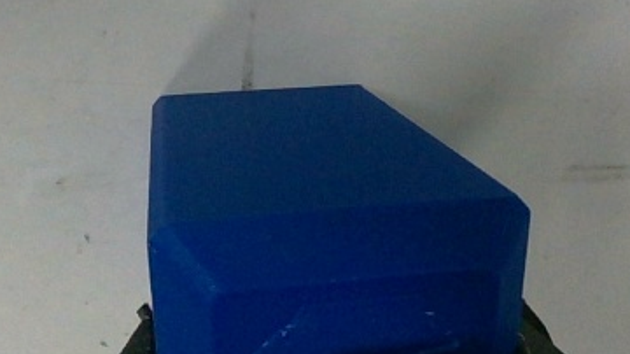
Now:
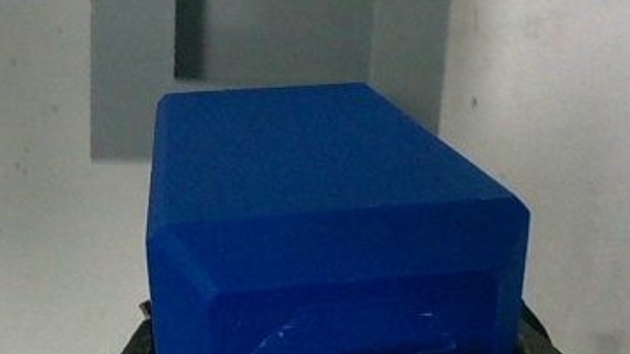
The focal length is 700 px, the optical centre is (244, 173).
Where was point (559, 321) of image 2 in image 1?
out of view
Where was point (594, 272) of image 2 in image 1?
out of view
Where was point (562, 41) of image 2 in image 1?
out of view
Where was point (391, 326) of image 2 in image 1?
on the gripper
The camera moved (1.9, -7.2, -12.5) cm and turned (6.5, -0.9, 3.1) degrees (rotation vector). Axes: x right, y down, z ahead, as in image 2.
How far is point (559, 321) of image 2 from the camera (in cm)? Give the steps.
Same point in image 1: out of view, so can't triangulate
Depth ≈ 29.6 cm
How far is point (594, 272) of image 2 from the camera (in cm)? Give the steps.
Same point in image 1: out of view, so can't triangulate
Depth ≈ 29.5 cm
